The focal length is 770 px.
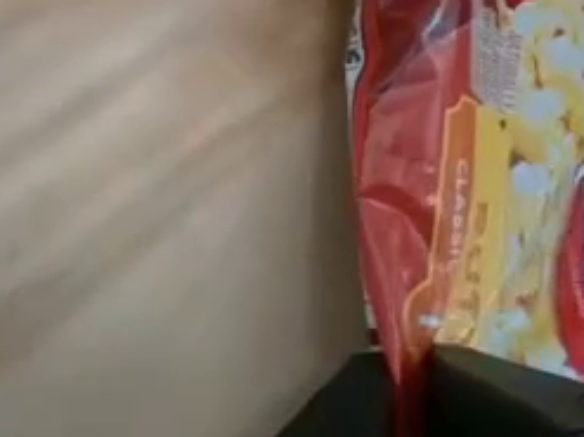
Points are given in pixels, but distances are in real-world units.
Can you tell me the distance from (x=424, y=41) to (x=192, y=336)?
0.057 m

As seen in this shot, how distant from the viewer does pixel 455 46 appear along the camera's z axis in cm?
11.5

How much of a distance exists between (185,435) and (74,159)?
44 millimetres

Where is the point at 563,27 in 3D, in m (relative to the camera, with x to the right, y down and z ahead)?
(0.050, -0.035, 0.139)

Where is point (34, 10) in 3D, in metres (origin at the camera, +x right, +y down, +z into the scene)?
(-0.035, -0.028, 0.107)

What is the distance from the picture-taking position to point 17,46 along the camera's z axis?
0.105m

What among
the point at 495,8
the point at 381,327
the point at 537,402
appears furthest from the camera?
the point at 495,8

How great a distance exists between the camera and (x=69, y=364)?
10.6cm

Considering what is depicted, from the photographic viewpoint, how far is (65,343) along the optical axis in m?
0.106

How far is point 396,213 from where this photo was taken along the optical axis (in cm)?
10.7

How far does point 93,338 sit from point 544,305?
0.076m

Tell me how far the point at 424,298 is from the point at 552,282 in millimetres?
41

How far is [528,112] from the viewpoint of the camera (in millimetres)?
130

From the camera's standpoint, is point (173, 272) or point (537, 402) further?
point (173, 272)

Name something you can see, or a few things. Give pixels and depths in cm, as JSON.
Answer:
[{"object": "popcorn bag", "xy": [549, 171], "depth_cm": 13.3}]

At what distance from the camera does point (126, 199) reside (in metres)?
0.113

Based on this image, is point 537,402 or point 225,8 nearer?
point 537,402

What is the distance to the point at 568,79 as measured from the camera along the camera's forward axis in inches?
5.45
